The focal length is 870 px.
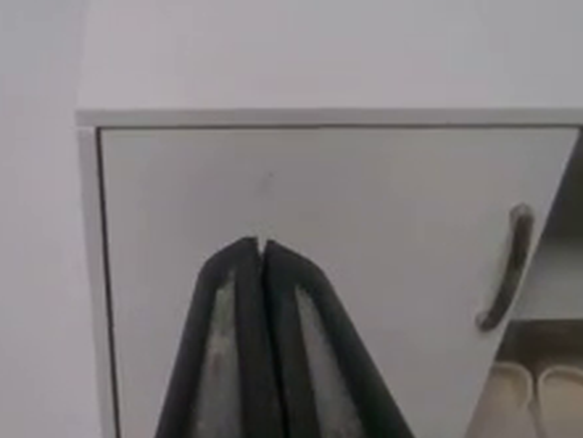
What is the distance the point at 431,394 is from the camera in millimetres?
585

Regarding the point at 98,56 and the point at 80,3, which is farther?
the point at 80,3

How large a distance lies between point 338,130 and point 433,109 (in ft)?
0.154

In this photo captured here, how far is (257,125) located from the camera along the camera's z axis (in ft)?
1.408

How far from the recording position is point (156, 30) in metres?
0.476

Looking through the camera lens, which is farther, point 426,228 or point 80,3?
point 80,3

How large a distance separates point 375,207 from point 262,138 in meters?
0.079

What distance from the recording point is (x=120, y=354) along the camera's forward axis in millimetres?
505

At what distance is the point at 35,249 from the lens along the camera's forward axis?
2.670 feet

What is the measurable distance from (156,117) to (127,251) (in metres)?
0.084

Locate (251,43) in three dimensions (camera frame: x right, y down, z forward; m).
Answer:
(-0.023, -0.093, 0.475)

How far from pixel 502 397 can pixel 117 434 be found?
1.392 ft

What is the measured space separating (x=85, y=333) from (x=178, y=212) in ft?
1.569

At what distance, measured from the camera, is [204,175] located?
0.442 m

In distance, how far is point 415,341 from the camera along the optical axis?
54.8 centimetres

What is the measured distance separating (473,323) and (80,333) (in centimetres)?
47.4

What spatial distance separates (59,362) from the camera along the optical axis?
0.914 metres

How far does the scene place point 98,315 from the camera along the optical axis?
47.9 cm

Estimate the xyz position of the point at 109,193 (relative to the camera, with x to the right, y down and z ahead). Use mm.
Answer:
(-94, -13, 437)

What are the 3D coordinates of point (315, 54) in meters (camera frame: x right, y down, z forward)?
(0.010, -0.086, 0.471)
